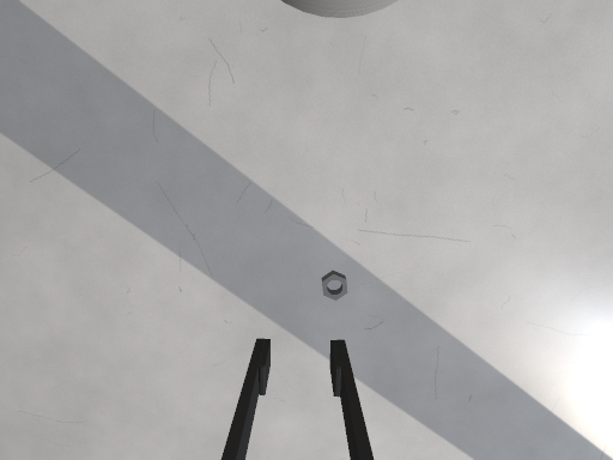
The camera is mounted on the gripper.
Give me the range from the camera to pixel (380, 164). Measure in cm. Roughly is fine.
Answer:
16 centimetres
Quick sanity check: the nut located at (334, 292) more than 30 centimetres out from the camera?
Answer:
nope
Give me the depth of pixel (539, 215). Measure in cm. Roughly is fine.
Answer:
16 centimetres
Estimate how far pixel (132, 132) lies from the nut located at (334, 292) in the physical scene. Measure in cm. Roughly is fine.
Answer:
13 centimetres
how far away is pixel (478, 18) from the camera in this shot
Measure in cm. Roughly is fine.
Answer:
14 centimetres
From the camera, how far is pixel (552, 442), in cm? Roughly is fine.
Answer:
19 centimetres
